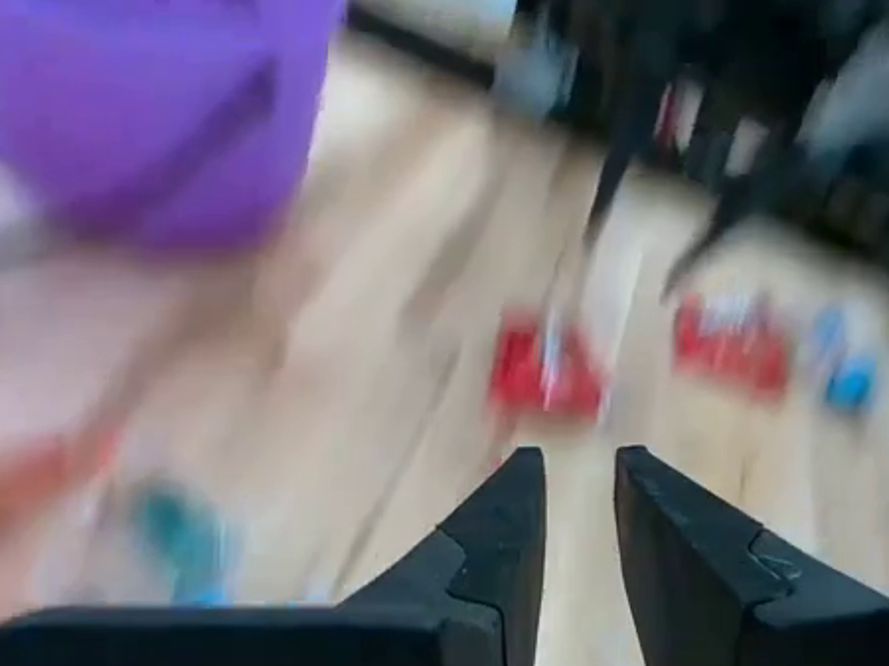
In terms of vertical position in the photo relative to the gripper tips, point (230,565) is further down.
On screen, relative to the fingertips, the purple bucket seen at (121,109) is higher.
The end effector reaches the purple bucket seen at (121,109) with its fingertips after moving 17.4 cm left, 6.4 cm up and 18.0 cm forward.
